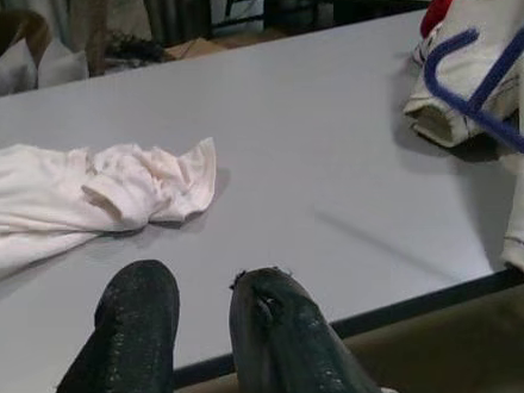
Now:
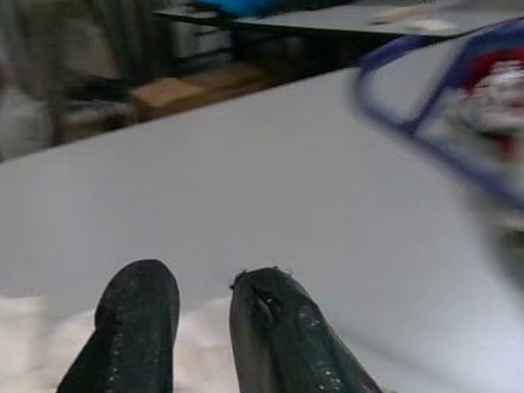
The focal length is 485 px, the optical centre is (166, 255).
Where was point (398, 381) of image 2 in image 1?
[318, 202]
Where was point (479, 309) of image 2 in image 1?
[387, 170]
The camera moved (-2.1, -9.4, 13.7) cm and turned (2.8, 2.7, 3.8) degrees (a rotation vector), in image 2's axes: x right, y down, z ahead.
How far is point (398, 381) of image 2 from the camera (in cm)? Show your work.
Same point in image 1: (318, 202)
Lens distortion: small
Corrected for the turn = (318, 202) rotated by (-2.8, -2.7, -3.8) degrees = (290, 217)
Disparity in y = 217 - 381 = -164 px
Pixels from centre = 217 - 255 = -38 px
Depth = (focal length * move down - pixels from centre * move ahead) / disparity = (485 * (-9.4) - (-38) * 13.7) / (-164) = (-4559 - (-520.6)) / (-164) = -4038.4 / (-164) = 24.6 cm
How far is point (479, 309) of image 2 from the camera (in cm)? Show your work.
Same point in image 1: (387, 170)
Lens distortion: small
Corrected for the turn = (387, 170) rotated by (-2.8, -2.7, -3.8) degrees = (353, 182)
Disparity in y = 182 - 309 = -127 px
Pixels from centre = 182 - 255 = -73 px
Depth = (focal length * move down - pixels from centre * move ahead) / disparity = (485 * (-9.4) - (-73) * 13.7) / (-127) = (-4559 - (-1000.1)) / (-127) = -3558.9 / (-127) = 28.0 cm
